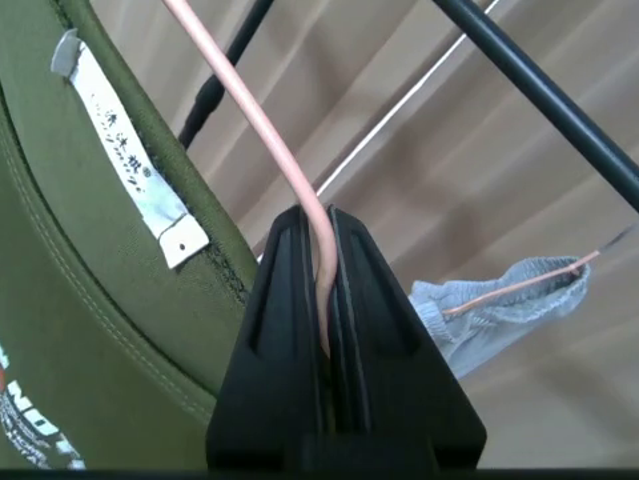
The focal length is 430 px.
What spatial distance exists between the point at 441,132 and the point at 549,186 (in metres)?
0.160

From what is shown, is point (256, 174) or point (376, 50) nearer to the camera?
point (376, 50)

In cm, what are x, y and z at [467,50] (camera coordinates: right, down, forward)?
(19.4, -25.1, 58.5)

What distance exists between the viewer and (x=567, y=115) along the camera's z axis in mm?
357

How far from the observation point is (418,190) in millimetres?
697

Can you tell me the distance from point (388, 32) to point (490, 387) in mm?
596

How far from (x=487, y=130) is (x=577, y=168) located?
120 mm

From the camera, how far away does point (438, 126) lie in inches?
25.18

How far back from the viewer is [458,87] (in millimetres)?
605

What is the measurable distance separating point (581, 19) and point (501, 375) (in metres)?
0.527

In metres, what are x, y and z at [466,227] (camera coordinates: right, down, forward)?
(0.222, -0.019, 0.679)

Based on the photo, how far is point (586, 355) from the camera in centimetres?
65.4

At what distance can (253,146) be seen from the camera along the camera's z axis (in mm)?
852

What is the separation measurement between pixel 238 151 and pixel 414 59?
39.1cm

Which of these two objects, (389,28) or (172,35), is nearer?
(389,28)

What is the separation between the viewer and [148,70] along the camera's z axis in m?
0.943

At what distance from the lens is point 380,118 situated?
0.683 meters

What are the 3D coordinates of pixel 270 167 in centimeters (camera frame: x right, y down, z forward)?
(-9.8, -14.3, 85.1)

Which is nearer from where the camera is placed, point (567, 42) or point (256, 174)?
point (567, 42)

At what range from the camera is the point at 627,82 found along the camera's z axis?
51.1 centimetres

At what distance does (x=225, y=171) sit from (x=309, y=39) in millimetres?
334
